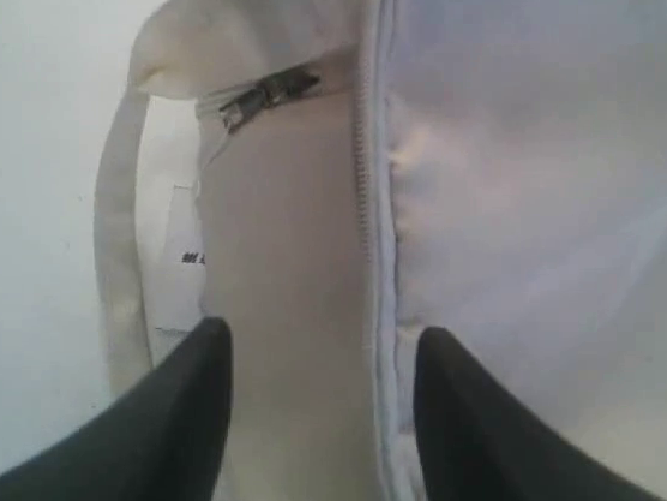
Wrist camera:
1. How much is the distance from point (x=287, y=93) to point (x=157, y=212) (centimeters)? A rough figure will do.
I get 11 cm.
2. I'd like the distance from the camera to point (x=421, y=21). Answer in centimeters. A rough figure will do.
15 cm from the camera.
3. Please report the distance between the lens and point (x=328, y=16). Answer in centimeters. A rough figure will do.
About 16 cm from the camera.
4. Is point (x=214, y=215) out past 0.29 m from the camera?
nope
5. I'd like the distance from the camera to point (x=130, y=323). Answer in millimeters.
Close to 279 mm.
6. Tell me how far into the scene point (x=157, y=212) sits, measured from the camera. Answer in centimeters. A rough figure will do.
28 cm.
